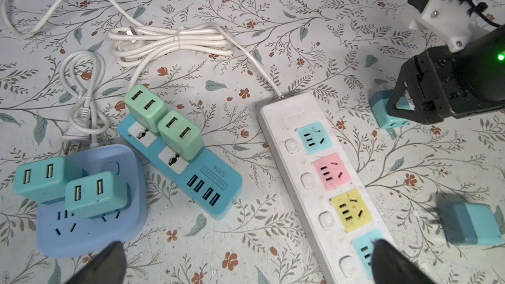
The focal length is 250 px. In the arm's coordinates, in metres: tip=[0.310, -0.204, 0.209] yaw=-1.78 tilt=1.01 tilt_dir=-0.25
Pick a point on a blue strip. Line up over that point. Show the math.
Blue strip: pixel (200, 183)
Where the gripper would land: (234, 267)
Error right in the picture ≈ -0.039 m
Error up in the picture ≈ 0.074 m
Picture right, in the arm's axes = (cos(yaw), sin(yaw)) = (cos(-1.78), sin(-1.78)) = (-0.208, -0.978)
Picture up, in the arm's axes = (-sin(yaw), cos(yaw)) = (0.978, -0.208)
Move = error right × picture right + error up × picture up = -0.039 × (-0.208, -0.978) + 0.074 × (0.978, -0.208) = (0.080, 0.023) m
Target = tip + move = (0.310, -0.204) + (0.080, 0.023) = (0.390, -0.181) m
Distance to move = √(0.080² + 0.023²) = 0.083 m
Lined up already (within 0.02 m)? 0.083 ≥ 0.02, so no
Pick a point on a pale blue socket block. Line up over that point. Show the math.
Pale blue socket block: pixel (93, 228)
Where the gripper would land: (234, 267)
Error right in the picture ≈ -0.140 m
Error up in the picture ≈ 0.032 m
Picture right, in the arm's axes = (cos(yaw), sin(yaw)) = (cos(-1.78), sin(-1.78)) = (-0.208, -0.978)
Picture up, in the arm's axes = (-sin(yaw), cos(yaw)) = (0.978, -0.208)
Move = error right × picture right + error up × picture up = -0.140 × (-0.208, -0.978) + 0.032 × (0.978, -0.208) = (0.060, 0.130) m
Target = tip + move = (0.310, -0.204) + (0.060, 0.130) = (0.370, -0.074) m
Distance to move = √(0.060² + 0.130²) = 0.143 m
Lined up already (within 0.02 m)? 0.143 ≥ 0.02, so no
